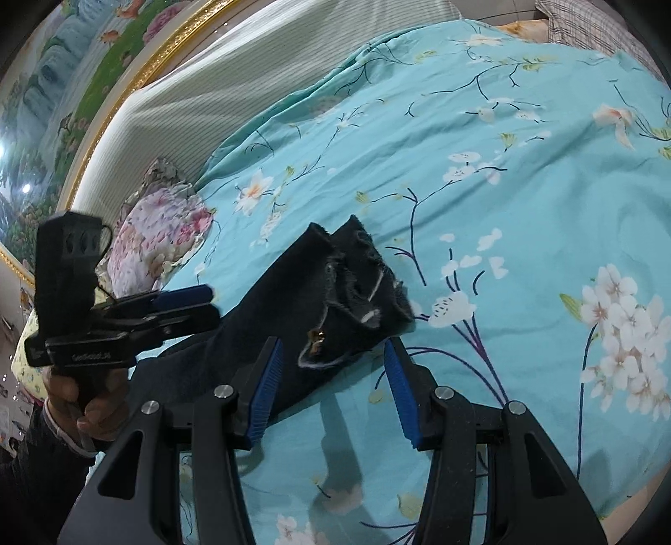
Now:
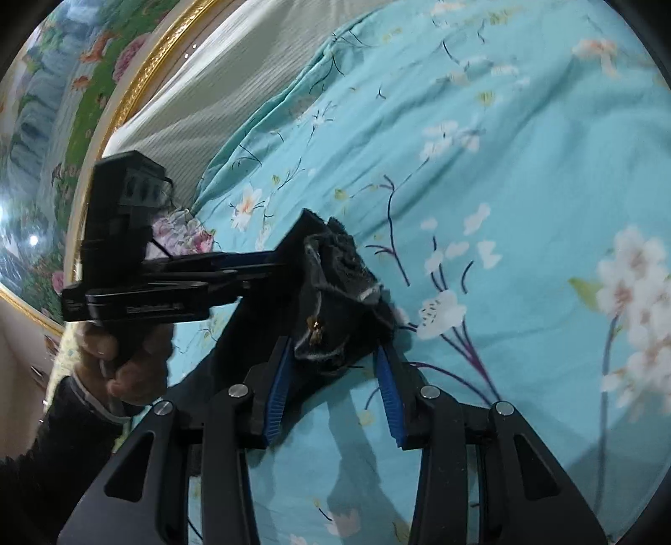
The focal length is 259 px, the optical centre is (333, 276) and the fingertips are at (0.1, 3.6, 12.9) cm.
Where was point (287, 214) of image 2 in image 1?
[301, 207]
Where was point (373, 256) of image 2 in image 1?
[393, 257]
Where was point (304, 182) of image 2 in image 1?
[323, 179]
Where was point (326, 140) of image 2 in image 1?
[349, 143]
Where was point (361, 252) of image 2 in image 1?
[380, 251]
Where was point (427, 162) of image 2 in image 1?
[449, 184]
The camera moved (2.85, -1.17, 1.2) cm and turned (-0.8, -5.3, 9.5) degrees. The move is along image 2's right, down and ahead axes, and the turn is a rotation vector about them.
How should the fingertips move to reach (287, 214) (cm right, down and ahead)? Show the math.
Same point in image 1: (301, 207)
Lens distortion: small
Corrected for the turn = (301, 207) rotated by (0.8, 5.3, -9.5) degrees = (314, 208)
Parallax in x = 314 - 287 = 27 px
Pixels from centre = 314 - 333 = -19 px
Depth = (focal length * move right - pixels from centre * move ahead) / parallax = (259 * 2.85 - (-19) * 1.2) / 27 = (738.15 - (-22.8)) / 27 = 760.95 / 27 = 28.2 cm
Right of the camera ~ -5.1 cm
Down from the camera ~ -6.9 cm
From the fingertips = (right, down, depth) - fingertips = (-5.1, -6.9, 28.2) - (0.1, 3.6, 12.9) = (-5.2, -10.5, 15.3) cm
Between the fingers? no
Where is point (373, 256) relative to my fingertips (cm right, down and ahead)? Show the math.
Same point in image 1: (393, 257)
Lens distortion: small
Corrected for the turn = (393, 257) rotated by (0.8, 5.3, -9.5) degrees = (414, 241)
Parallax in x = 414 - 373 = 41 px
Pixels from centre = 414 - 333 = 81 px
Depth = (focal length * move right - pixels from centre * move ahead) / parallax = (259 * 2.85 - 81 * 1.2) / 41 = (738.15 - 97.2) / 41 = 640.95 / 41 = 15.6 cm
Right of the camera = (x - centre x) * depth / focal length = (373 - 333) * 15.6 / 259 = 2.4 cm
Down from the camera = (y - centre y) * depth / focal length = (256 - 276) * 15.6 / 259 = -1.2 cm
From the fingertips = (right, down, depth) - fingertips = (2.4, -1.2, 15.6) - (0.1, 3.6, 12.9) = (2.3, -4.8, 2.7) cm
Between the fingers? no
